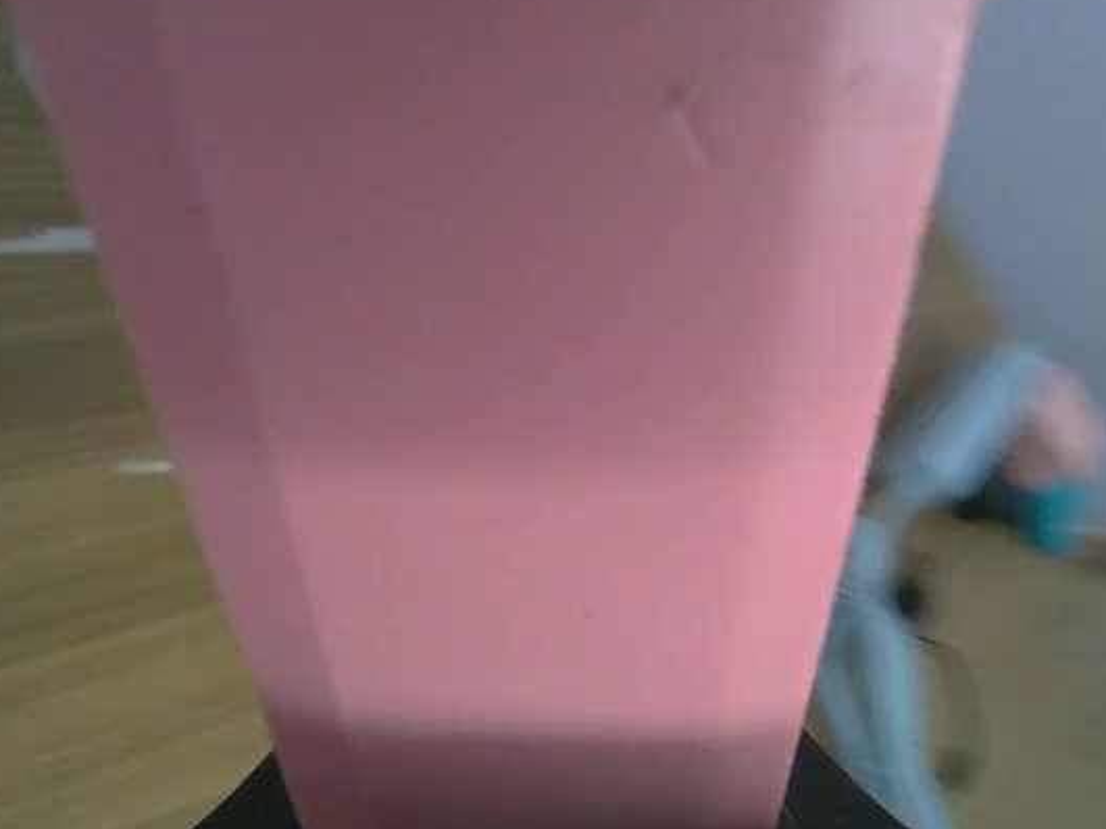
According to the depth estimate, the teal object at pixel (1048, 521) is 540 mm from the camera.
